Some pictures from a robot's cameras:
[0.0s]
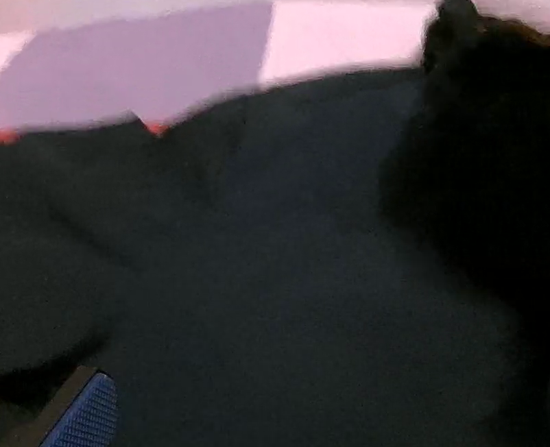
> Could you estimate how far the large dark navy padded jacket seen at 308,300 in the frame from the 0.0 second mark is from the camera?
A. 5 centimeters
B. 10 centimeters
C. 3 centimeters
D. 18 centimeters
D
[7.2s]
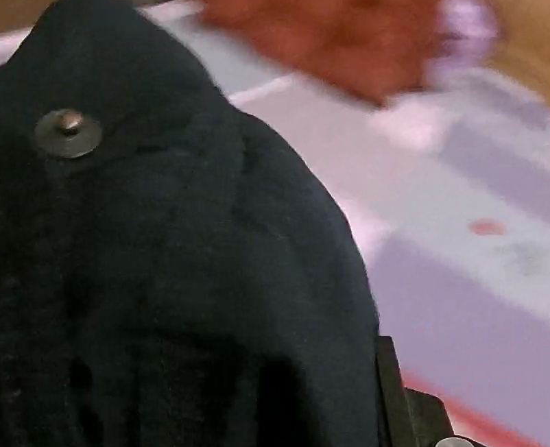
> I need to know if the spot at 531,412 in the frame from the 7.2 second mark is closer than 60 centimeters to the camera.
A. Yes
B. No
A
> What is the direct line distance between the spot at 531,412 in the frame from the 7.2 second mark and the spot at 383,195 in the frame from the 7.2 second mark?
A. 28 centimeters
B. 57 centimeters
A
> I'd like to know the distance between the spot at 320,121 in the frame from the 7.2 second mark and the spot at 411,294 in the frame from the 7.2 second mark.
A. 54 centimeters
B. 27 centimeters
B
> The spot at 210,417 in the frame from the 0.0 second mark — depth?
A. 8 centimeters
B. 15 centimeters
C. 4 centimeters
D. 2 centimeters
B
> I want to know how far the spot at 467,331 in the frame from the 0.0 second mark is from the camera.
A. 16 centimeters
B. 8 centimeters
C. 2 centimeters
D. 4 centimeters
A
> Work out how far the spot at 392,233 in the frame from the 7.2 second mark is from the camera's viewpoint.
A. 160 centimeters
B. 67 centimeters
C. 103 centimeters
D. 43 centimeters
D
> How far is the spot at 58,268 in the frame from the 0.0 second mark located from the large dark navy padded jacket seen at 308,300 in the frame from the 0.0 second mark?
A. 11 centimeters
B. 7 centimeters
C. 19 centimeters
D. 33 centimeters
A
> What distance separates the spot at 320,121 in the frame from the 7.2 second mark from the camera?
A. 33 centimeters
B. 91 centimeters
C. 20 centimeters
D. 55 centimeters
D
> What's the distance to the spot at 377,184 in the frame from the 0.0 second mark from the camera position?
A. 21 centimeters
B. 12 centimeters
A
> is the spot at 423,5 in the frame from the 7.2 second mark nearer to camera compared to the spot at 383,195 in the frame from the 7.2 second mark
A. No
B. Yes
A
